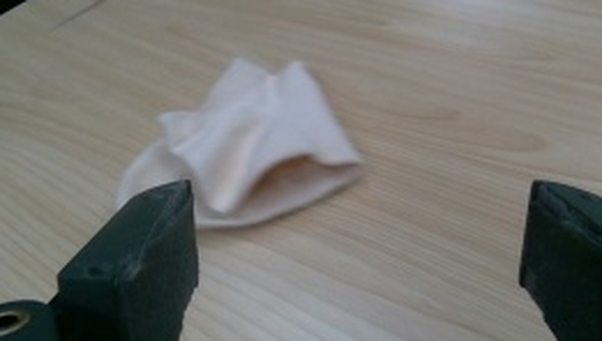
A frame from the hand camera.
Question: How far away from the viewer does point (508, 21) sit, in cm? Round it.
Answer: Depth: 29 cm.

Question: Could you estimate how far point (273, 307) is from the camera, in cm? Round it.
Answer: 19 cm.

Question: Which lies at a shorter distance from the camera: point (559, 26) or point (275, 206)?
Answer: Should be point (275, 206).

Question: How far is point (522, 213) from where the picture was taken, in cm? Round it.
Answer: Around 19 cm.

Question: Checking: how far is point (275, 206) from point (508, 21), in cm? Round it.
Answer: Straight line: 18 cm.

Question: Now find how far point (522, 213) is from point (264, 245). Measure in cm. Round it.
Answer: About 10 cm.

